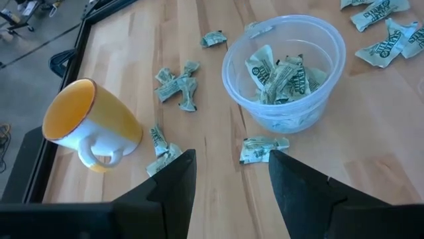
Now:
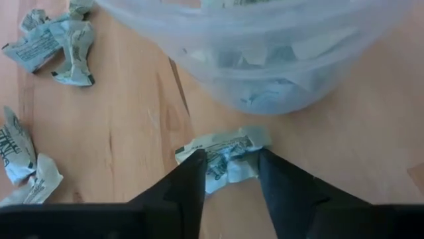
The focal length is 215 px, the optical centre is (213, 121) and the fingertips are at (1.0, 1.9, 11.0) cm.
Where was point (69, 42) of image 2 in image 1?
[187, 89]
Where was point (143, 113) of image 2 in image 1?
[222, 127]
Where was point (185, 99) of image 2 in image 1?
[244, 122]
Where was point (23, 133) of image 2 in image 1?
[161, 132]
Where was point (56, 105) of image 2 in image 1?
[176, 120]
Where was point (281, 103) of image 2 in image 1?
[289, 131]
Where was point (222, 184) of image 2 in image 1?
[258, 160]
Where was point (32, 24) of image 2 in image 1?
[163, 76]
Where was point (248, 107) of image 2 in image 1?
[274, 129]
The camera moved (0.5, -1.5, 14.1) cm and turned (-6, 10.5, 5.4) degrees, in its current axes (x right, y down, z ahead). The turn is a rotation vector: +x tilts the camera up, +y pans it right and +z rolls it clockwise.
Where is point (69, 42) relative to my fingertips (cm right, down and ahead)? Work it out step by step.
Match in image 1: (187, 89)
Lens distortion: small
Corrected for the turn = (187, 89) rotated by (6, -10.5, -5.4) degrees = (140, 68)
Shift in x = 140 − 69 = 71 px
Pixels from centre = 140 − 213 = -73 px
Depth = (focal length × move right − pixels from centre × move ahead) / shift = (215 × 0.5 − (-73) × 14.1) / 71 = (107.5 − (-1029.3)) / 71 = 1136.8 / 71 = 16.0 cm
Right of the camera = (x − centre x) × depth / focal length = (69 − 213) × 16.0 / 215 = -10.7 cm
Down from the camera = (y − centre y) × depth / focal length = (42 − 121) × 16.0 / 215 = -5.9 cm
Offset = (right, down, depth) − fingertips = (-10.7, -5.9, 16.0) − (1.0, 1.9, 11.0) = (-11.7, -7.8, 5.0) cm
Would closing now pinch that exact spot? no
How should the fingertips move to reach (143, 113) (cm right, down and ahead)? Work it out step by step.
Match in image 1: (222, 127)
Lens distortion: small
Corrected for the turn = (222, 127) rotated by (6, -10.5, -5.4) degrees = (182, 105)
Shift in x = 182 − 143 = 39 px
Pixels from centre = 182 − 213 = -31 px
Depth = (focal length × move right − pixels from centre × move ahead) / shift = (215 × 0.5 − (-31) × 14.1) / 39 = (107.5 − (-437.1)) / 39 = 544.6 / 39 = 14.0 cm
Right of the camera = (x − centre x) × depth / focal length = (143 − 213) × 14.0 / 215 = -4.6 cm
Down from the camera = (y − centre y) × depth / focal length = (113 − 121) × 14.0 / 215 = -0.5 cm
Offset = (right, down, depth) − fingertips = (-4.6, -0.5, 14.0) − (1.0, 1.9, 11.0) = (-5.6, -2.4, 3.0) cm
Would closing now pinch that exact spot? no
